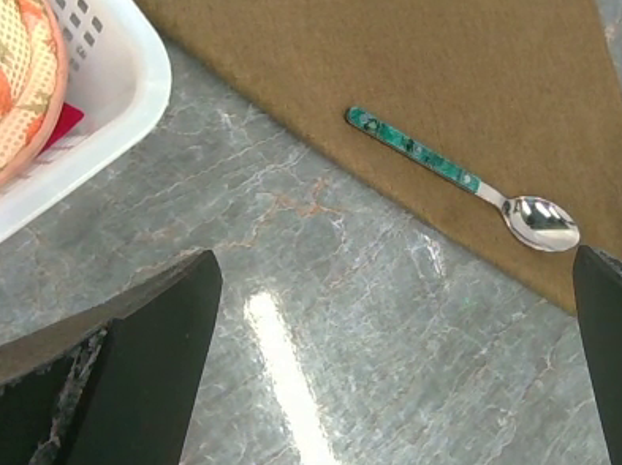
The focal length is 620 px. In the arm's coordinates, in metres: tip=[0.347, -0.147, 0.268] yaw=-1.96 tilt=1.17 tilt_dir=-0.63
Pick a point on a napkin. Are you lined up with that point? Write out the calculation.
Napkin: at (424, 41)
Spot straight below the gripper: (195, 304)
Offset right in the picture ≈ 0.159 m
Offset up in the picture ≈ 0.203 m
Picture right, in the arm's axes = (cos(yaw), sin(yaw)) = (cos(-1.96), sin(-1.96)) = (-0.379, -0.925)
Picture up, in the arm's axes = (-sin(yaw), cos(yaw)) = (0.925, -0.379)
Move = offset right · picture right + offset up · picture up = 0.159 · (-0.379, -0.925) + 0.203 · (0.925, -0.379) = (0.128, -0.224) m
Goal = tip + move = (0.347, -0.147) + (0.128, -0.224) = (0.475, -0.371) m
Length of the move = √(0.128² + (-0.224)²) = 0.258 m
Lined up (within 0.02 m)? 0.258 ≥ 0.02, so no
